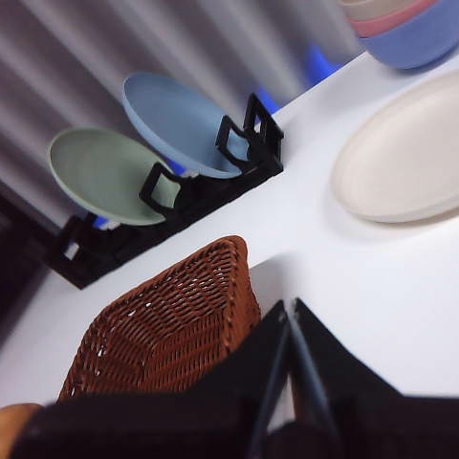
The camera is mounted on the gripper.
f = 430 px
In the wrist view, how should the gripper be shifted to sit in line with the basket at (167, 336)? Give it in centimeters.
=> 12.4 cm left, 19.0 cm down
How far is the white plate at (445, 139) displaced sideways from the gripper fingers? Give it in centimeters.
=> 14.9 cm right
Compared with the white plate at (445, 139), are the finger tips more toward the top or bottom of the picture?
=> bottom
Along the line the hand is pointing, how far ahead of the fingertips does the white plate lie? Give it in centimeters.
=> 29.8 cm
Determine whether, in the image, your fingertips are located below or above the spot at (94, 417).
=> above
